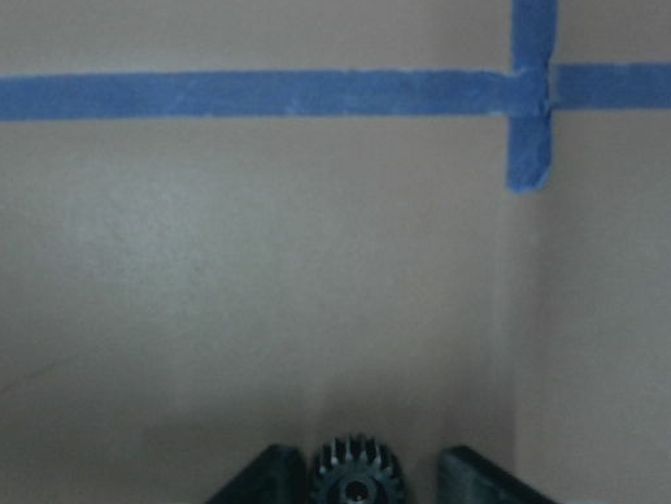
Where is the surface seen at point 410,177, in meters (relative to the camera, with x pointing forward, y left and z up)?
(0.135, -0.017, 0.017)

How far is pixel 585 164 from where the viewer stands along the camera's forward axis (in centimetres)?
13.5

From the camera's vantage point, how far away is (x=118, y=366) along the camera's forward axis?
0.141 metres

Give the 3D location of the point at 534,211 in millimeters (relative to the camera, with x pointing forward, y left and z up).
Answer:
(137, -45, 9)

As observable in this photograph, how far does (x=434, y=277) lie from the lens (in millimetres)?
138

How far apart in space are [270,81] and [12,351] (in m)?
0.088

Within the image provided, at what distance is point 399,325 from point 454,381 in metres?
0.019

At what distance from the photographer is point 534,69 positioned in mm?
132

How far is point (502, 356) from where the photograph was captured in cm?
14.1

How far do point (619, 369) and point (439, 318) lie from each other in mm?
43

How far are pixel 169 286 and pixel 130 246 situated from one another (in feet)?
0.042

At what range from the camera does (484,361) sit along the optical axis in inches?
5.55

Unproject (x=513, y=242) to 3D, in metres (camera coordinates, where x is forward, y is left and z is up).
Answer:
(0.137, -0.040, 0.002)

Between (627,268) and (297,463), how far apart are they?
3.45 inches

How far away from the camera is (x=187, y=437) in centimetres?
14.3

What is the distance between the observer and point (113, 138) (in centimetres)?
13.4

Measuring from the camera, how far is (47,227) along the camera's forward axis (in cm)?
13.7

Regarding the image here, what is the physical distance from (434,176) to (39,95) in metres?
0.090
